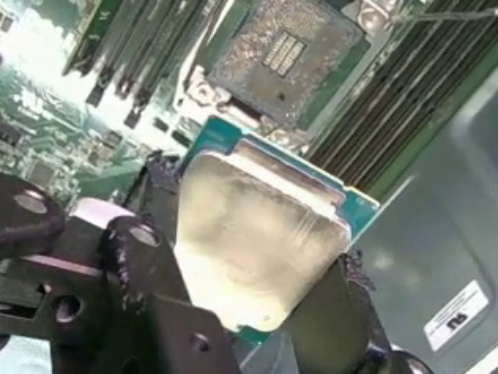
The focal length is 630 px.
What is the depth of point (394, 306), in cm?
29.1
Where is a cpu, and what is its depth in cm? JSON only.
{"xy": [256, 259], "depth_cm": 14.9}
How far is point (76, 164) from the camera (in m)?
0.34
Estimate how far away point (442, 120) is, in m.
0.32
